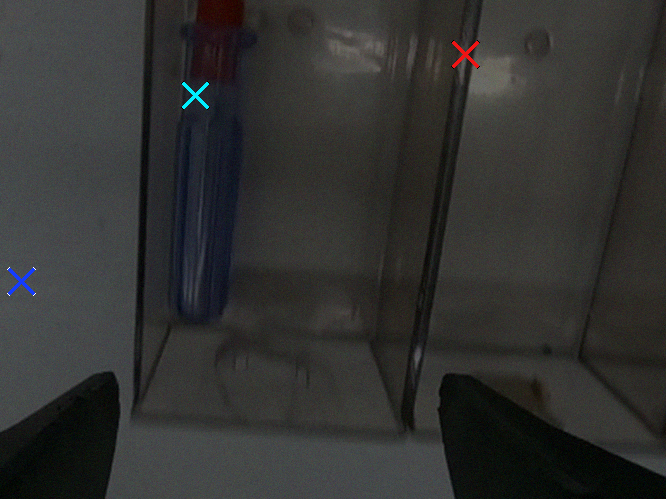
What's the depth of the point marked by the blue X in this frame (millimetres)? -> approximately 248 mm
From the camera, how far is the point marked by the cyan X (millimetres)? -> approximately 224 mm
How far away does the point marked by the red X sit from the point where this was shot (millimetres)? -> approximately 241 mm
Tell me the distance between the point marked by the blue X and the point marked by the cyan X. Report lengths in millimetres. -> approximately 99 mm
